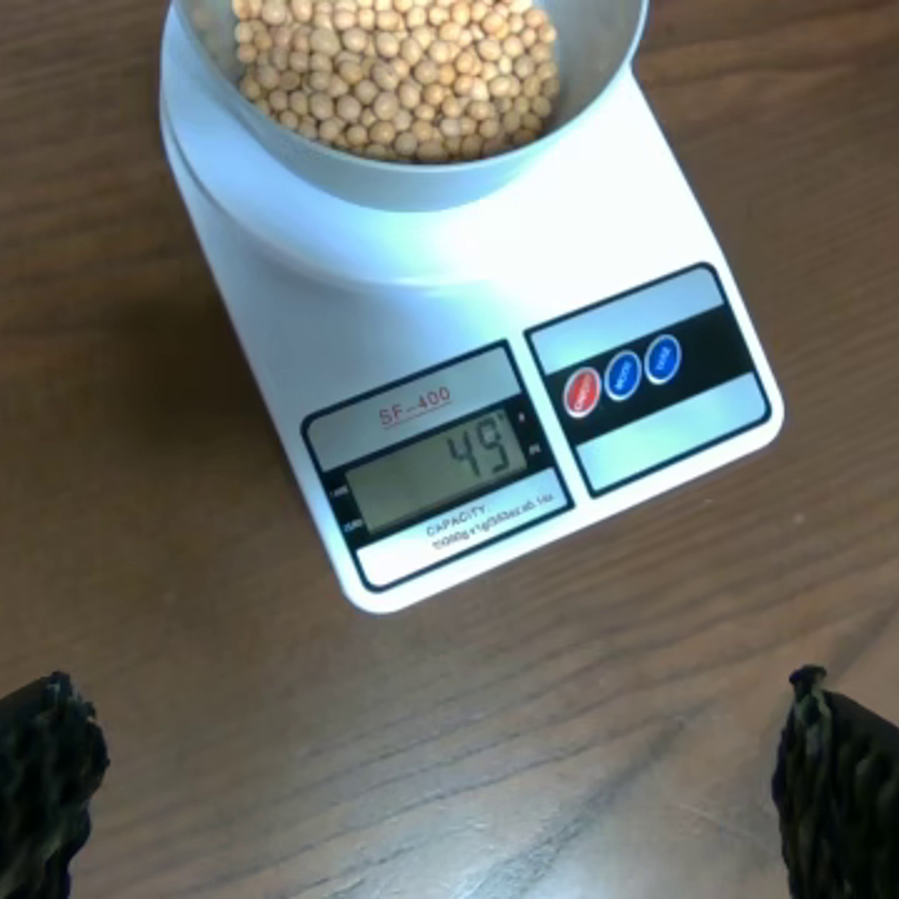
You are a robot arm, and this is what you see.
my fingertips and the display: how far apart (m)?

The straight-line distance between the gripper tips and the display is 0.15 meters.

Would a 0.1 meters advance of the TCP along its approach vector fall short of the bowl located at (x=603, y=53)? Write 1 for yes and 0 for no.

1

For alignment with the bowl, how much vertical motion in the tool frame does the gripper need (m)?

The up/down move of the end effector in its own frame that lines it up with the bowl is 0.07 meters up.

